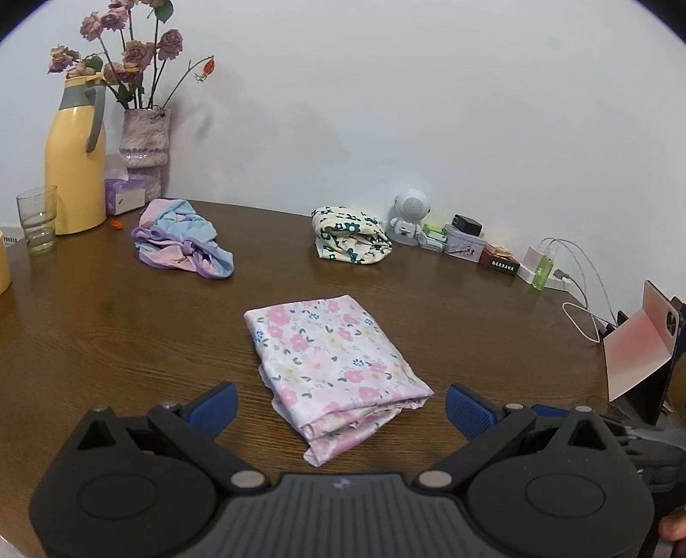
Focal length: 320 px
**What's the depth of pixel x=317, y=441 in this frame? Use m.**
Estimated at 0.218 metres.

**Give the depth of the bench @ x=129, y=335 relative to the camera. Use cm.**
Looks like 28.1 centimetres.

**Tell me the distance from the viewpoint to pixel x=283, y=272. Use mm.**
Around 477 millimetres.

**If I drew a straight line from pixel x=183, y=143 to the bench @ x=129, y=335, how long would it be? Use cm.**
62.9 centimetres or so.

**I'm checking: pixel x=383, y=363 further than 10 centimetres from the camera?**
yes

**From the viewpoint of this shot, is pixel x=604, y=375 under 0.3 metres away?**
no

